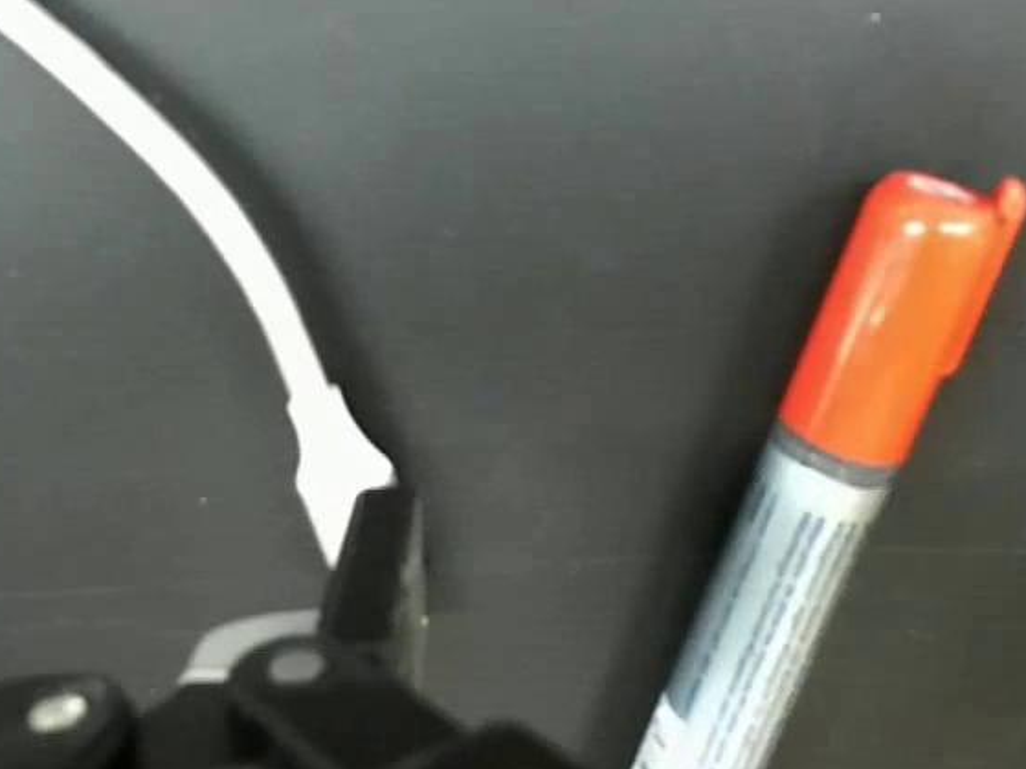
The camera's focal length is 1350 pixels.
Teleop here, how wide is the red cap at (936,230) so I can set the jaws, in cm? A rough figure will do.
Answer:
2 cm
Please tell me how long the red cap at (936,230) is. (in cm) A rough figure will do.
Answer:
4 cm
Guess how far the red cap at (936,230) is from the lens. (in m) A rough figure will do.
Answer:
0.17 m
